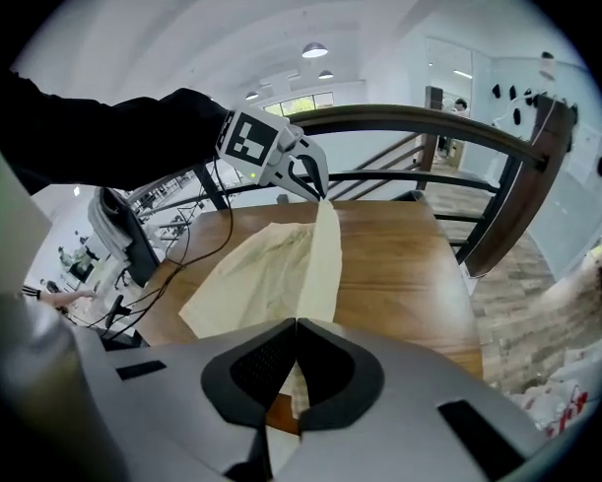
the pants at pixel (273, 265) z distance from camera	36 cm
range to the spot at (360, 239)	38 cm
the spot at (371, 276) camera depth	30 cm
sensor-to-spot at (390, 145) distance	151 cm
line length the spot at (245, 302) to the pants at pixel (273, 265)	11 cm
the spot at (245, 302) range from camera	31 cm
